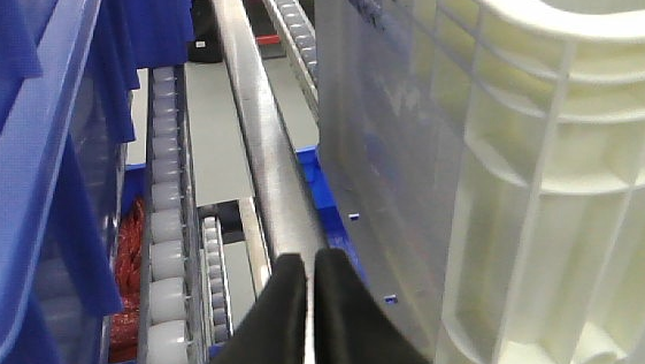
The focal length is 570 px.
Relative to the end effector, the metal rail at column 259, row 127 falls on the left.
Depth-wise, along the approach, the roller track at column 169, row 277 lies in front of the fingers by 227mm.
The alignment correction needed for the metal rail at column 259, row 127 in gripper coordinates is 33mm left and 73mm down.
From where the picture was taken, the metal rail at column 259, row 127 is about 432mm away.
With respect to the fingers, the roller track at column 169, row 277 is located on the left.
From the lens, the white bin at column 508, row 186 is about 195mm away.
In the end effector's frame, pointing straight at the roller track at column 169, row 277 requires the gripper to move down.
